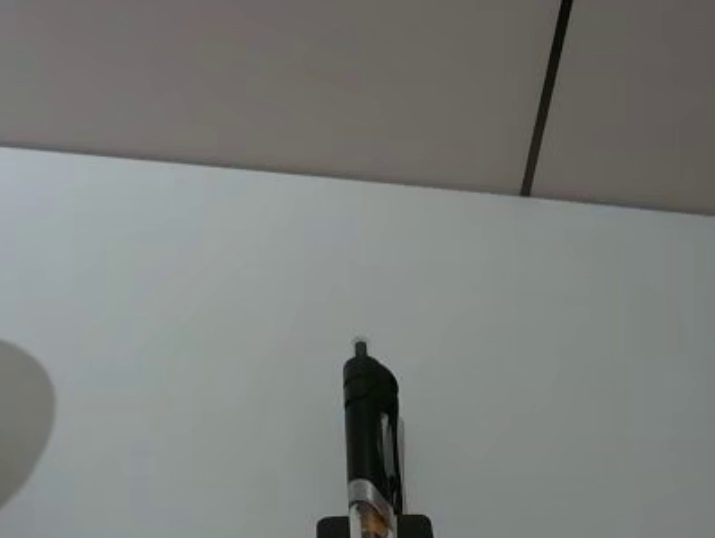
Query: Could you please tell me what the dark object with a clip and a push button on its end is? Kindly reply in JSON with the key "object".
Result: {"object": "pen"}
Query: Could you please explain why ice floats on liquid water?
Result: Ice floats because it is less dense than liquid water.
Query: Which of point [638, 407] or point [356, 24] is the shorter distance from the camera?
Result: Point [638, 407].
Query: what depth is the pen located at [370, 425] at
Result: Around 6.6 in.
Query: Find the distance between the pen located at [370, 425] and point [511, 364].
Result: Around 4.7 in.
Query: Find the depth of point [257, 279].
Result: Around 11.9 in.
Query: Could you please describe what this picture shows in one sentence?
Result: A dark retractable pen with a clip points upward from the bottom edge over a plain pale surface, with a grayish area crossed by a dark line at the top and a rounded gray shape at the left edge.
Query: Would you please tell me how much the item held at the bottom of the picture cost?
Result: Sorry, I can't tell its price.
